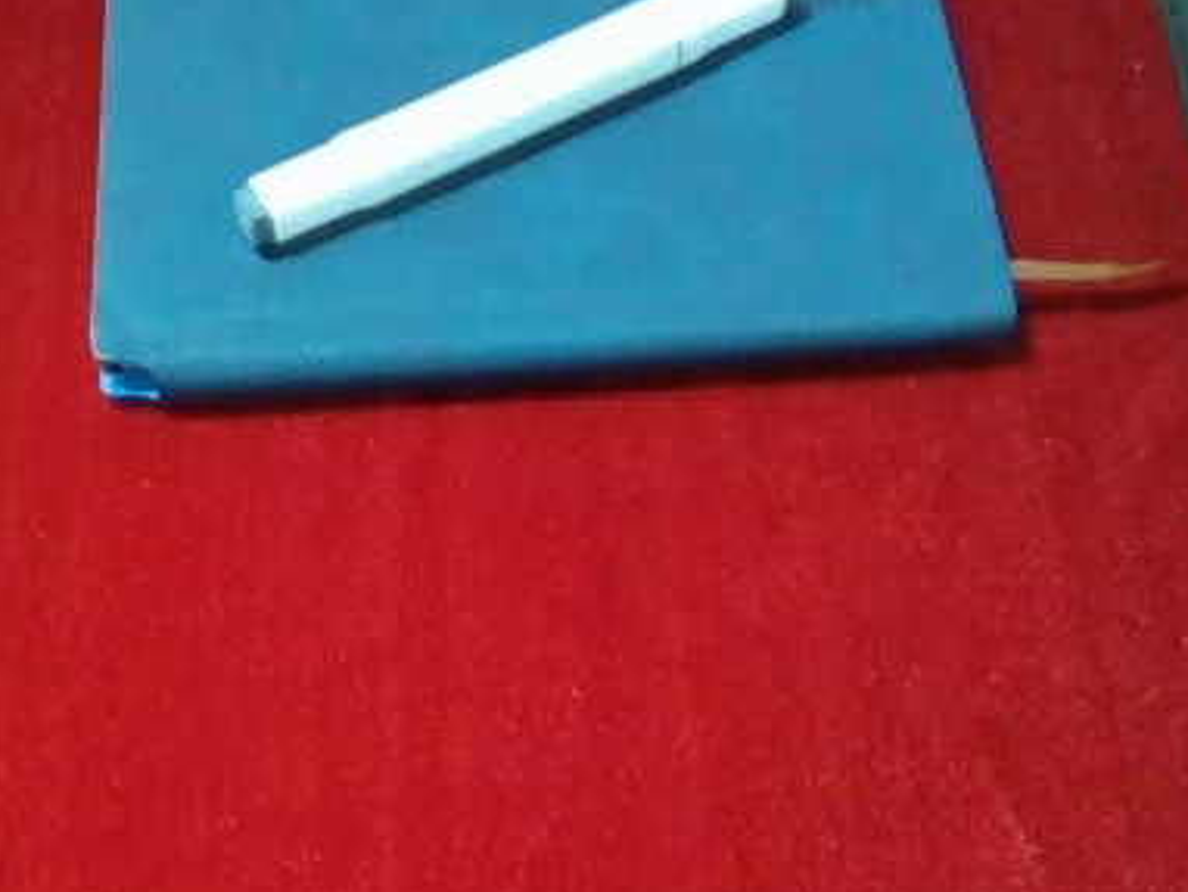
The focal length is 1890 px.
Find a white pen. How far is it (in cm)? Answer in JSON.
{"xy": [657, 35], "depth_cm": 45.6}
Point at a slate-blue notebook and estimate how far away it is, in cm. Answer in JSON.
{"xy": [791, 203], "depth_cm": 44.4}
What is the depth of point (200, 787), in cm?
39.2
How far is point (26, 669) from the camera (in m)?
0.409
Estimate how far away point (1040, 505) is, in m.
0.413
